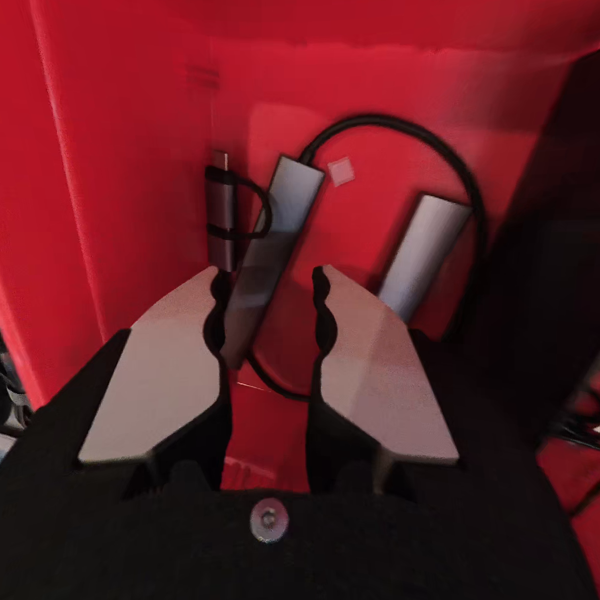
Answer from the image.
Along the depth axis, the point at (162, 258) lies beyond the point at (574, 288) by 0.039 m.
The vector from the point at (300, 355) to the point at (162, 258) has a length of 0.098 m.
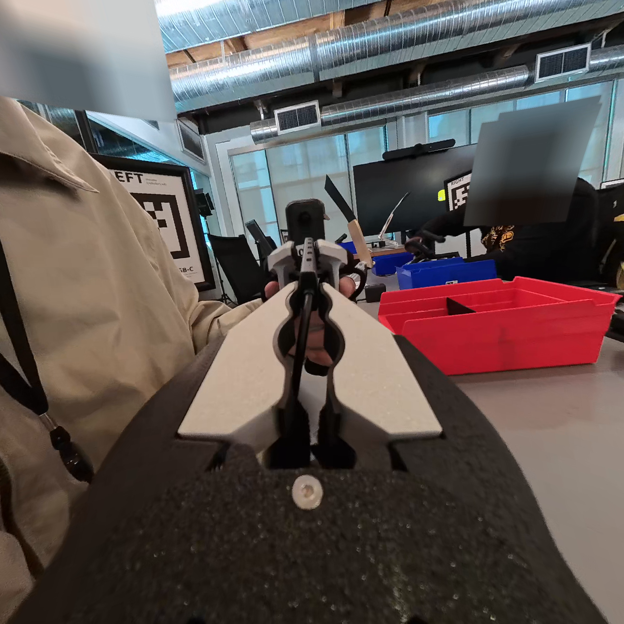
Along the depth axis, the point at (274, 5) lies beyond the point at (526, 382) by 1.778 m.
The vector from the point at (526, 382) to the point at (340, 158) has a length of 5.477 m.
